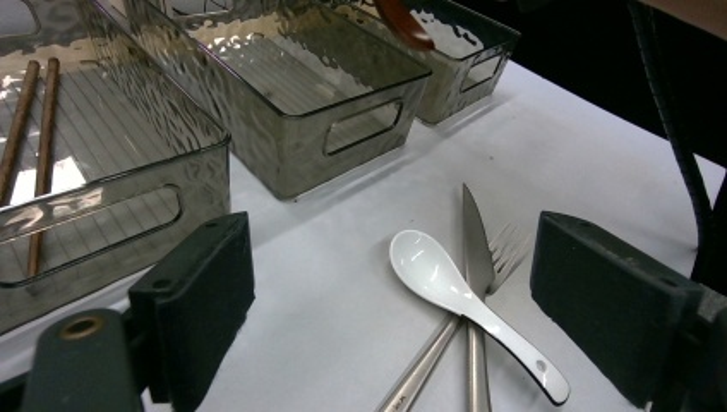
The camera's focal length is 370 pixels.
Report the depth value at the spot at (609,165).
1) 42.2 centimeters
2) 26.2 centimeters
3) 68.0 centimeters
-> 1)
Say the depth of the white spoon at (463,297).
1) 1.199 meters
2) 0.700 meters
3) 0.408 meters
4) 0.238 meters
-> 4)
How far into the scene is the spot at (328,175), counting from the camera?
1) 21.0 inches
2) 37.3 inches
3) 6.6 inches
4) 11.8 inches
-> 4)
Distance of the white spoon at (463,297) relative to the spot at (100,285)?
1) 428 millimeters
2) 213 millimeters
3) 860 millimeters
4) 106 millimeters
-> 2)
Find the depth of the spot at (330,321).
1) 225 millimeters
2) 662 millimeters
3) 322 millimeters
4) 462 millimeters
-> 1)
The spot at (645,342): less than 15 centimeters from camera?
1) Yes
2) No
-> 1)
